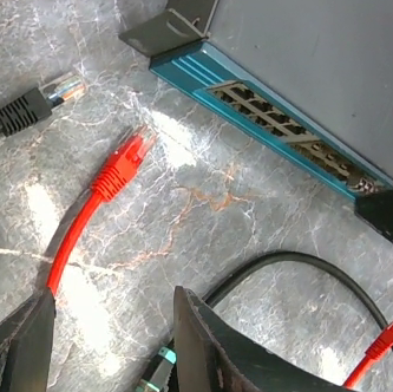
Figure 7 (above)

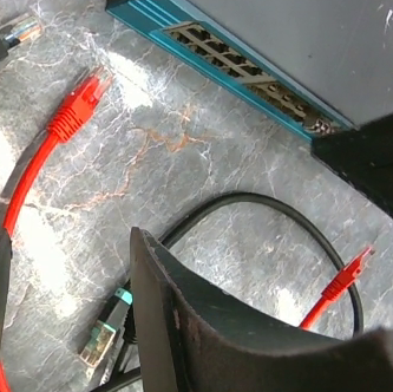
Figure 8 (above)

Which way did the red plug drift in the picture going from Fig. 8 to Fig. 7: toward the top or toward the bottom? toward the bottom
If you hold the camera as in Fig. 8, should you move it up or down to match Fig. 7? up
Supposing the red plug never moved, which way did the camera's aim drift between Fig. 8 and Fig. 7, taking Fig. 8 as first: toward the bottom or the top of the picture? the top
